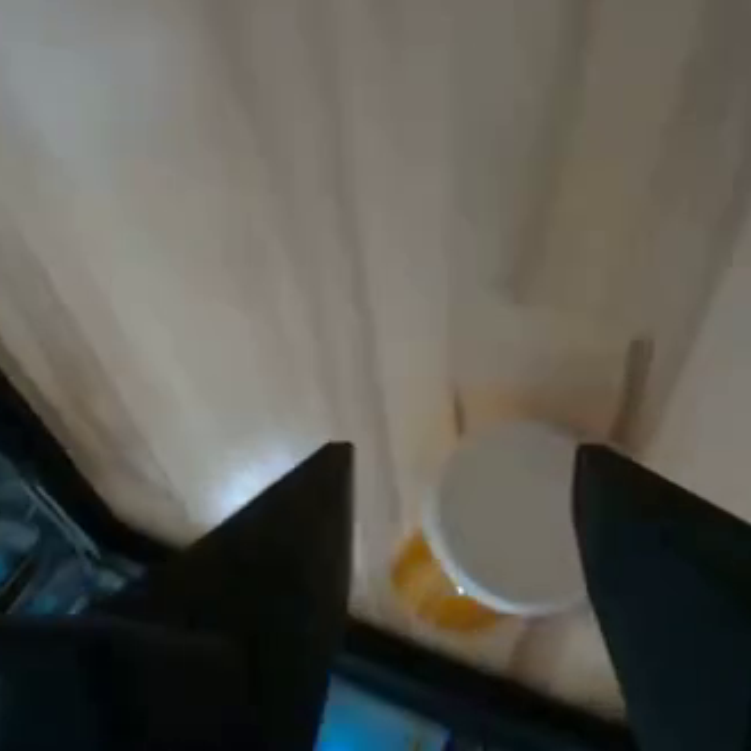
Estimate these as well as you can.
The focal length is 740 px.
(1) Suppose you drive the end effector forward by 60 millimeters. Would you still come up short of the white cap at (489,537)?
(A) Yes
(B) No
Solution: (B) No
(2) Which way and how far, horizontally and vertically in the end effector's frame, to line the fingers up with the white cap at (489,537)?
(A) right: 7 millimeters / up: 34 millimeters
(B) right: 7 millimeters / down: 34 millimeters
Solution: (B) right: 7 millimeters / down: 34 millimeters
